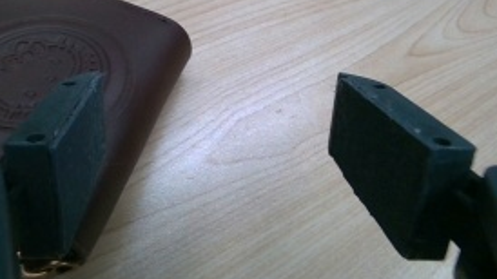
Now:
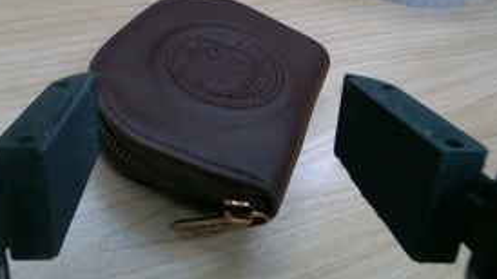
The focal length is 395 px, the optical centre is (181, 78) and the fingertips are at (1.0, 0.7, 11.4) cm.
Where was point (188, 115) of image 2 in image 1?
out of view
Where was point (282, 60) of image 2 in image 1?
[112, 52]
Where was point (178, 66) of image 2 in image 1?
out of view
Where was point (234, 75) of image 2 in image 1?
[46, 83]
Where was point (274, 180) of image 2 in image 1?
[85, 213]
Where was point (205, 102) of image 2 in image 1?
out of view
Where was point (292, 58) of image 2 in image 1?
[129, 46]
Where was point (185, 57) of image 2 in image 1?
out of view
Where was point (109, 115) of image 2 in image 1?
out of view
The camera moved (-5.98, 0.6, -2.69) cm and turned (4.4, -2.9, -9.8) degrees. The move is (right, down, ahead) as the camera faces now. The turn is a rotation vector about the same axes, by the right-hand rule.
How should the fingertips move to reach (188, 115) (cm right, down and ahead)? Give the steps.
Match in image 1: out of view, so can't triangulate
Depth ≈ 14.1 cm
Right of the camera = (x - centre x) * depth / focal length = (188 - 181) * 14.1 / 395 = 0.2 cm
Down from the camera = (y - centre y) * depth / focal length = (115 - 78) * 14.1 / 395 = 1.3 cm
From the fingertips = (right, down, depth) - fingertips = (0.2, 1.3, 14.1) - (1.0, 0.7, 11.4) = (-0.8, 0.6, 2.7) cm
Is that point where the fingertips would close? no
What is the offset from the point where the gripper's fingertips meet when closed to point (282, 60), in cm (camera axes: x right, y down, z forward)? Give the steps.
Match in image 1: (112, 52)
Lens distortion: small
Corrected for the turn = (112, 52) rotated by (-4.4, 2.9, 9.8) degrees = (135, 73)
Parallax in x = 135 - 282 = -147 px
Pixels from centre = 135 - 181 = -46 px
Depth = (focal length * move right - pixels from centre * move ahead) / parallax = (395 * (-5.98) - (-46) * (-2.69)) / (-147) = (-2362.1 - 123.74) / (-147) = -2485.84 / (-147) = 16.9 cm
Right of the camera = (x - centre x) * depth / focal length = (282 - 181) * 16.9 / 395 = 4.3 cm
Down from the camera = (y - centre y) * depth / focal length = (60 - 78) * 16.9 / 395 = -0.8 cm
From the fingertips = (right, down, depth) - fingertips = (4.3, -0.8, 16.9) - (1.0, 0.7, 11.4) = (3.3, -1.5, 5.5) cm
Is that point where the fingertips would close? no
